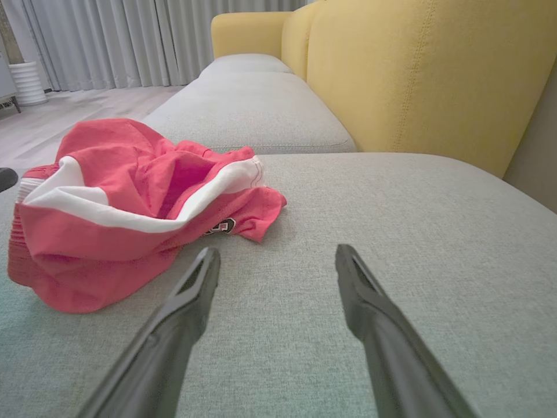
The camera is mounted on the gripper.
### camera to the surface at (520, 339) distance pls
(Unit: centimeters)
Somewhere near 18.5 centimeters.

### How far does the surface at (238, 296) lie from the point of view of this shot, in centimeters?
Looks like 21.0 centimeters.

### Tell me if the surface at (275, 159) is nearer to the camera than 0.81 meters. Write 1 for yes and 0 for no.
1

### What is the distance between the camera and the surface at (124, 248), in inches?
About 7.0 inches.

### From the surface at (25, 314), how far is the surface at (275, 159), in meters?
Estimated: 0.341 meters.

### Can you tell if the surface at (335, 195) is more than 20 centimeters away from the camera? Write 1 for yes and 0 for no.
1

